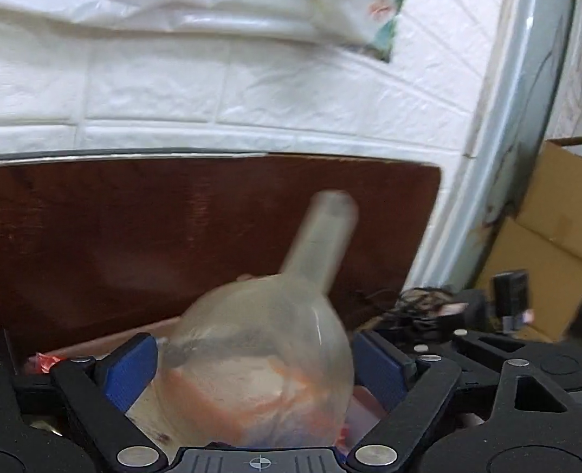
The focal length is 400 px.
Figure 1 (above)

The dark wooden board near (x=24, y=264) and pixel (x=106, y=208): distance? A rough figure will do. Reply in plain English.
From the dark wooden board near (x=24, y=264) to pixel (x=106, y=208) it is 6 centimeters.

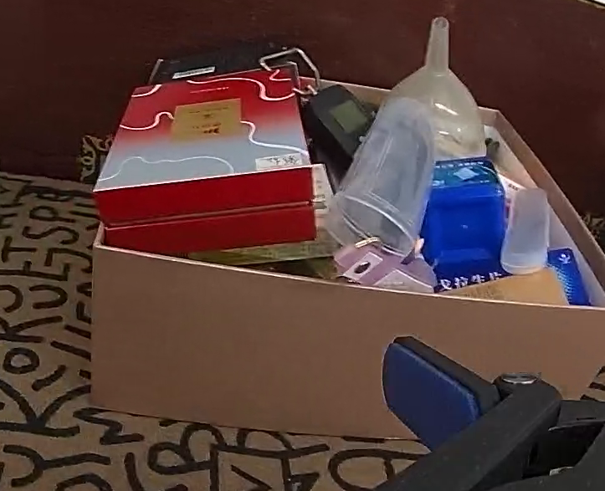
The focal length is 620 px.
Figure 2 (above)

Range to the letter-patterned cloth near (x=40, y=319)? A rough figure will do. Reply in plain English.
The distance from the camera to the letter-patterned cloth near (x=40, y=319) comes out to 38 centimeters.

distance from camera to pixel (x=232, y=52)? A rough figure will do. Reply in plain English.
In this image, the depth of pixel (x=232, y=52) is roughly 45 centimeters.

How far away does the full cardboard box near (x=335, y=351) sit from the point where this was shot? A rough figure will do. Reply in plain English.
Seen from the camera, the full cardboard box near (x=335, y=351) lies at a depth of 31 centimeters.

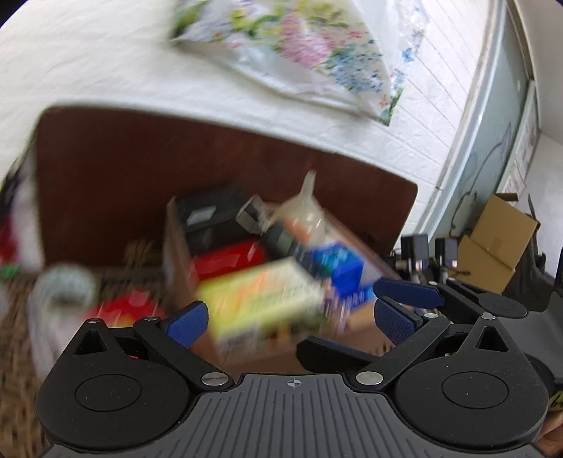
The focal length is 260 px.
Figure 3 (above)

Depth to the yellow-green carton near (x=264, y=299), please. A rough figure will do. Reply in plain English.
From where the picture was taken, the yellow-green carton near (x=264, y=299) is about 24 centimeters away.

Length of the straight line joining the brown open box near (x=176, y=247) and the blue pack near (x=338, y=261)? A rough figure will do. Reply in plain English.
Between the brown open box near (x=176, y=247) and the blue pack near (x=338, y=261), the distance is 21 centimeters.

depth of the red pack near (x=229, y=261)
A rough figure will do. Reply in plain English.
From the lens, the red pack near (x=229, y=261) is about 30 centimeters away.

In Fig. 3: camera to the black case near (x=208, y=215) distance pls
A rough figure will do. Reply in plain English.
In camera coordinates, the black case near (x=208, y=215) has a depth of 30 centimeters.

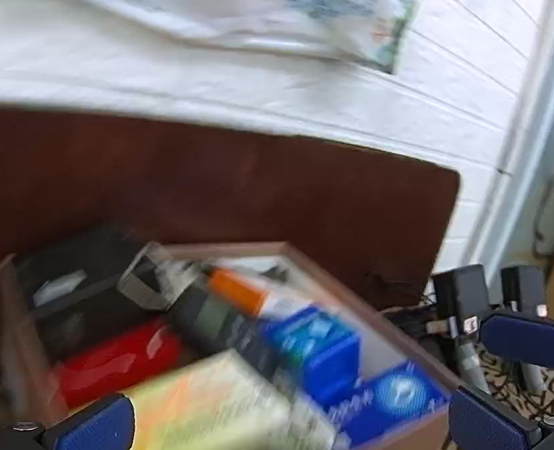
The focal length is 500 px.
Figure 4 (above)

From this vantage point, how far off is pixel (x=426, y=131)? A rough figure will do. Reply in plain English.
Pixel (x=426, y=131) has a depth from the camera of 70 centimeters.

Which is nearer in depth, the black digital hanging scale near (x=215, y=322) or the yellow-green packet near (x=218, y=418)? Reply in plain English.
Looking at the black digital hanging scale near (x=215, y=322) and the yellow-green packet near (x=218, y=418), the camera sits closer to the yellow-green packet.

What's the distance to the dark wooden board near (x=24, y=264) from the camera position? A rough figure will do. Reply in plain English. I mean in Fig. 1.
The dark wooden board near (x=24, y=264) lies at roughly 19 centimeters from the camera.

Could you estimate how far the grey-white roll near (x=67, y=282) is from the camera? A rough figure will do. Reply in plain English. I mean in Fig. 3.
The camera is separated from the grey-white roll near (x=67, y=282) by 24 centimeters.

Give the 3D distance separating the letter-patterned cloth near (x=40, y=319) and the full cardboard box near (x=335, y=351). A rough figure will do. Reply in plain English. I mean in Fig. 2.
Taking depth into account, the letter-patterned cloth near (x=40, y=319) and the full cardboard box near (x=335, y=351) are 19 centimeters apart.

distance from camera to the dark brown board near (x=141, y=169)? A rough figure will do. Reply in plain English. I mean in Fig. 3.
Relative to the camera, the dark brown board near (x=141, y=169) sits at a depth of 31 centimeters.

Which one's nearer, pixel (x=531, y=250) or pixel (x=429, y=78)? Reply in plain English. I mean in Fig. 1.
Measured from the camera, the closer of pixel (x=531, y=250) and pixel (x=429, y=78) is pixel (x=429, y=78).

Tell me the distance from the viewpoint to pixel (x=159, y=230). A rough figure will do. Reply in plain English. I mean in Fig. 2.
The distance from the camera to pixel (x=159, y=230) is 28 centimeters.

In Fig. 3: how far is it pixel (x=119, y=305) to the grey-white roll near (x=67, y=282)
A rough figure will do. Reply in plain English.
Measured point to point, pixel (x=119, y=305) and the grey-white roll near (x=67, y=282) are 9 centimeters apart.

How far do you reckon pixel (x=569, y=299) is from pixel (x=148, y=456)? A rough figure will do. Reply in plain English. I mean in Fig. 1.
The segment joining pixel (x=569, y=299) and pixel (x=148, y=456) has a length of 134 centimeters.

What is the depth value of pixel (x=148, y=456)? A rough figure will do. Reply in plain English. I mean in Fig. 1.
The distance from the camera to pixel (x=148, y=456) is 6 centimeters.

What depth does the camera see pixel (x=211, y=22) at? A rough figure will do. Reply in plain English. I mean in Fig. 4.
The camera depth at pixel (x=211, y=22) is 40 centimeters.

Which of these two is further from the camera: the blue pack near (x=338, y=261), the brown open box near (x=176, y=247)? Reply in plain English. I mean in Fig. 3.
Out of the blue pack near (x=338, y=261) and the brown open box near (x=176, y=247), the one further from the camera is the blue pack.

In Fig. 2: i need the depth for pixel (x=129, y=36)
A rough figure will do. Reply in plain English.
By my estimate, pixel (x=129, y=36) is 48 centimeters from the camera.

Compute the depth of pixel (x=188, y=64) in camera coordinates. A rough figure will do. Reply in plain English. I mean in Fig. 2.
From the lens, pixel (x=188, y=64) is about 44 centimeters away.

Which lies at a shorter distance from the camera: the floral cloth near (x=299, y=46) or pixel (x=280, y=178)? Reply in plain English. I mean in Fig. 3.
For the floral cloth near (x=299, y=46) versus pixel (x=280, y=178), closer to the camera is the floral cloth near (x=299, y=46).

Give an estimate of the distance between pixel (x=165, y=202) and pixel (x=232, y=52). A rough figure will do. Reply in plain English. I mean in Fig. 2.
Measured in 3D, the distance from pixel (x=165, y=202) to pixel (x=232, y=52) is 22 centimeters.

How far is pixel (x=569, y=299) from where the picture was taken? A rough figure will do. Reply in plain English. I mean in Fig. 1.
In camera coordinates, pixel (x=569, y=299) has a depth of 104 centimeters.

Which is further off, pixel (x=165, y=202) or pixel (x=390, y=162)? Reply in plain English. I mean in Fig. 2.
Comparing pixel (x=390, y=162) and pixel (x=165, y=202), the more distant object is pixel (x=390, y=162).

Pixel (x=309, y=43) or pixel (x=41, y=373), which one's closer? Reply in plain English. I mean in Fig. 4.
Between pixel (x=41, y=373) and pixel (x=309, y=43), the one closer to the camera is pixel (x=41, y=373).

